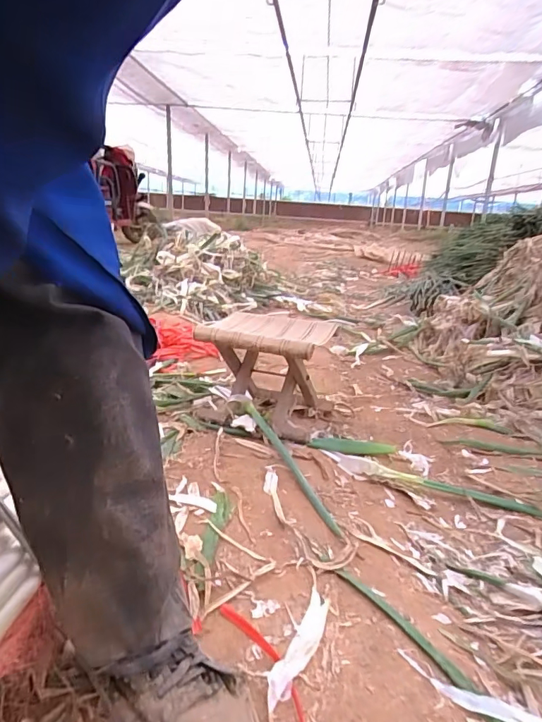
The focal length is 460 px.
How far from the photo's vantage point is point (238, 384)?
3.825ft

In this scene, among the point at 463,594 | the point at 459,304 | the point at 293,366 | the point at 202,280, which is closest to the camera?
the point at 463,594

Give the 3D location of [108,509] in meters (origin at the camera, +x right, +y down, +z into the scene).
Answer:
(-0.136, 0.124, 0.387)

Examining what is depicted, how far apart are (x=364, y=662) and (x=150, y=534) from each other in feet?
1.067

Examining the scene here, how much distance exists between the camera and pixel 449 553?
2.502 ft

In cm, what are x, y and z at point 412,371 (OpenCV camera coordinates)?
(49.8, 3.6, 162.4)

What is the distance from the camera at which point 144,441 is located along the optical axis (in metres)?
0.397

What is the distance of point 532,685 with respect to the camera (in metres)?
0.513

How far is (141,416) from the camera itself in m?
0.397

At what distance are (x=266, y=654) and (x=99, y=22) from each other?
0.592m

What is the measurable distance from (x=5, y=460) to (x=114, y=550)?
0.412ft

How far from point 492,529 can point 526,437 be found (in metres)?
0.427

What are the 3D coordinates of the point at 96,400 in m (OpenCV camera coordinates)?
(-0.137, 0.031, 0.362)

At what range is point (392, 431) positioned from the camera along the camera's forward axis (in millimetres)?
1169

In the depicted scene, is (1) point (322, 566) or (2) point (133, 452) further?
(1) point (322, 566)

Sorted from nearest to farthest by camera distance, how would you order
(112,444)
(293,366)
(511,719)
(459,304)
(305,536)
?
(112,444) < (511,719) < (305,536) < (293,366) < (459,304)

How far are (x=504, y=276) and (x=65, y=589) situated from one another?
5.804 ft

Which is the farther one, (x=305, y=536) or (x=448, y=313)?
(x=448, y=313)

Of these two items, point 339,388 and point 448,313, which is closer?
point 339,388

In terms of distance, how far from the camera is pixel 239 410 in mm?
1132

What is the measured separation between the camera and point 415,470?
0.994 m

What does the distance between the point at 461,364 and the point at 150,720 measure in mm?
1219

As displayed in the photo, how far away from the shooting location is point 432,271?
272.9 centimetres
